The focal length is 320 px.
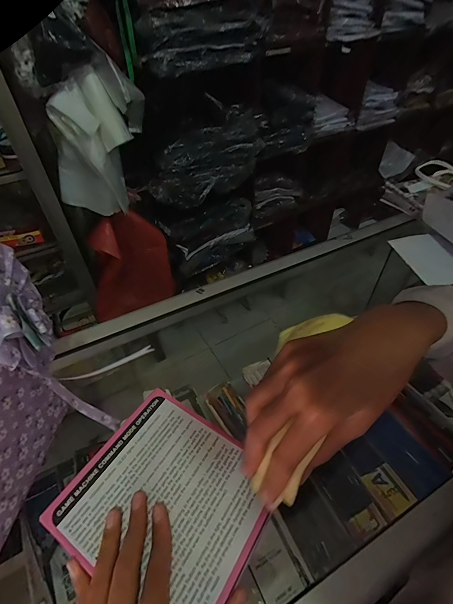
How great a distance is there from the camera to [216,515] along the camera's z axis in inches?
9.30

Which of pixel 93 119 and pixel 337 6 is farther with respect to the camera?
pixel 337 6

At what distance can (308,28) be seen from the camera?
2.952 ft

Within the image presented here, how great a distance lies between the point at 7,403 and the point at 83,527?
113mm

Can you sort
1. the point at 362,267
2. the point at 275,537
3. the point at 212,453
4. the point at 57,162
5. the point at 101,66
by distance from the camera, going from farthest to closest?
the point at 362,267
the point at 57,162
the point at 101,66
the point at 275,537
the point at 212,453

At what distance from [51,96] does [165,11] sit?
0.317 meters

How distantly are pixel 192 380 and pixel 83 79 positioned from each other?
1.310m

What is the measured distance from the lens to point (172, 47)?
766 millimetres

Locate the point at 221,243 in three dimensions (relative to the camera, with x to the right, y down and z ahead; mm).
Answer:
(-19, -241, 1316)

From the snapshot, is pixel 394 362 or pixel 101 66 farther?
pixel 101 66

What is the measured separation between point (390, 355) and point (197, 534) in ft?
0.612

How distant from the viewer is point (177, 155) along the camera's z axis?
963 millimetres

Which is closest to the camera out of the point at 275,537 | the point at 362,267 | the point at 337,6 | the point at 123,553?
the point at 123,553

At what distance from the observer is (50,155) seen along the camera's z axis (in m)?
0.831

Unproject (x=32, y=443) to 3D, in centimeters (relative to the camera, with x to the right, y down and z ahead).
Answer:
(-17.9, 13.1, 29.4)

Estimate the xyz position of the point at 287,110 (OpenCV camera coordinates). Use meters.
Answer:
(0.210, -0.659, 1.097)

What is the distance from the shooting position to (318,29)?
906mm

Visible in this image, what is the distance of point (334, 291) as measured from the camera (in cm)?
183.4

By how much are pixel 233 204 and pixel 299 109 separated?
0.388m

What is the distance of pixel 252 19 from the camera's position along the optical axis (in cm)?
79.0

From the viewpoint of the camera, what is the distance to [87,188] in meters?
0.881

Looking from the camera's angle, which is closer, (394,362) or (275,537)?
(394,362)

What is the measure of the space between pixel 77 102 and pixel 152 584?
87.7 cm
